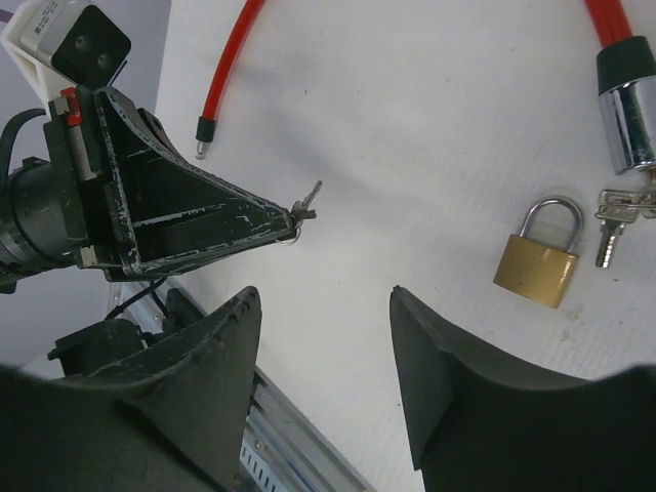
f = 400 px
(1) You're trying to reach the small brass padlock. Move left or right? Answer in a sentence.
Solution: The lateral correction needed for the small brass padlock is to the right.
(2) How far forward along the gripper's axis does the small brass padlock sit relative to the gripper's fingertips? Answer in a sentence.
Solution: The forward distance from the fingertips along the tool axis to the small brass padlock is 4.9 centimetres.
